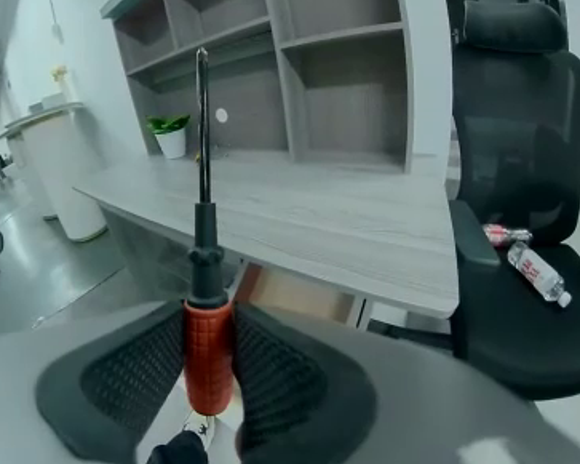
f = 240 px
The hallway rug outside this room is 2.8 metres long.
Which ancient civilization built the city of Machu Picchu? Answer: The Inca built Machu Picchu.
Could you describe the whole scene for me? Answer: This is an office with a light grey wood-look desk that has shelves above it and a small potted plant on top. A black office chair on the right has plastic bottles lying on its seat, and a pale curved counter stands on the left. In the foreground, dark gripper fingers hold a screwdriver pointing upward.
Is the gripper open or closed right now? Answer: Closed around an object
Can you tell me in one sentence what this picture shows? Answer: A gripper holds a screwdriver with a red handle upright in front of a grey desk in an office.
how far away is the screwdriver located at x=208, y=357 from the camera in this shot
In m, please. Answer: Close to 0.108 m.
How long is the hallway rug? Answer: 2.8 metres
